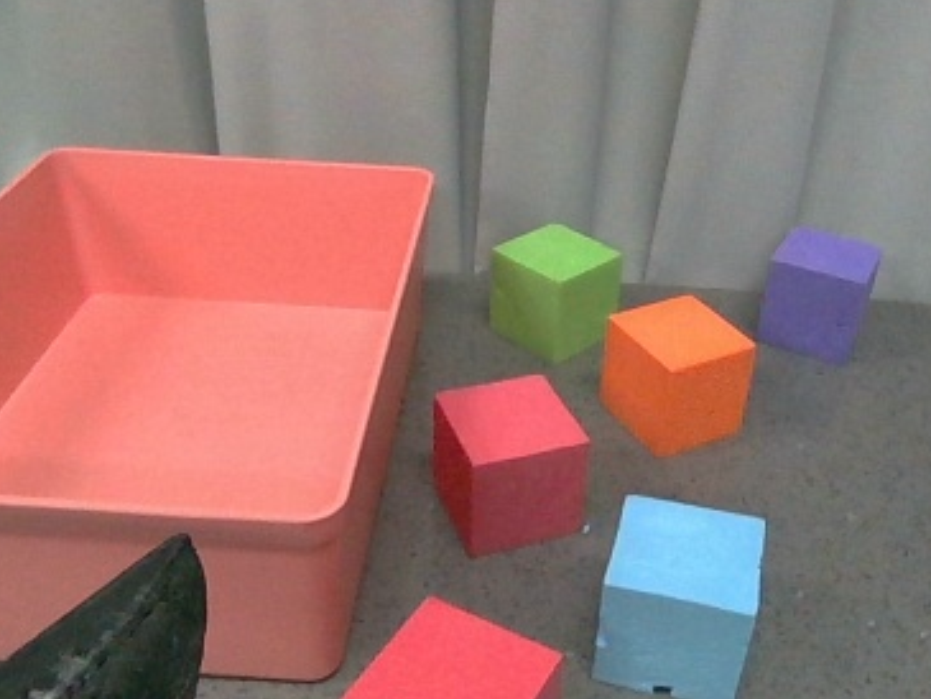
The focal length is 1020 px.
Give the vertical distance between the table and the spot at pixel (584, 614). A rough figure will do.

approx. 0 millimeters

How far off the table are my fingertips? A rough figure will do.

approx. 277 millimeters

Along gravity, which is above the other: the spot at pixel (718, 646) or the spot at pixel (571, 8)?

the spot at pixel (571, 8)

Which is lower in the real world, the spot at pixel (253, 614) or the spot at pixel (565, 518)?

the spot at pixel (565, 518)

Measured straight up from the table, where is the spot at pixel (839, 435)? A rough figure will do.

approx. 0 millimeters

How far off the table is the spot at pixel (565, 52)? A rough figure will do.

approx. 169 millimeters

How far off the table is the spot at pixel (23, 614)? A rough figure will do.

approx. 38 millimeters

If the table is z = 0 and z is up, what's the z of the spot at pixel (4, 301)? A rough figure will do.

approx. 57 millimeters

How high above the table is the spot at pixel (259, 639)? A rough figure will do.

approx. 31 millimeters

